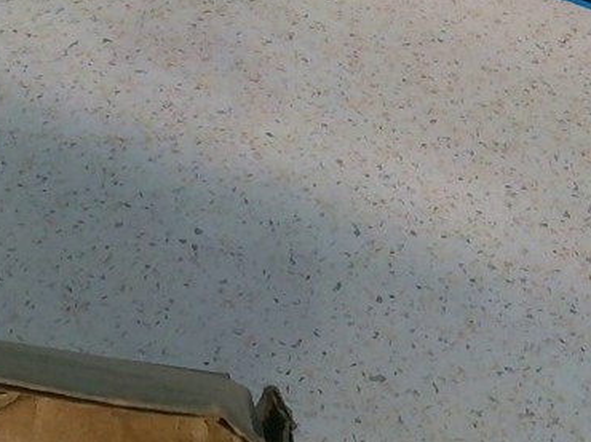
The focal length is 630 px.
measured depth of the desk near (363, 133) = 346 millimeters
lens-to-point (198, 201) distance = 311 millimeters
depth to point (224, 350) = 274 millimeters
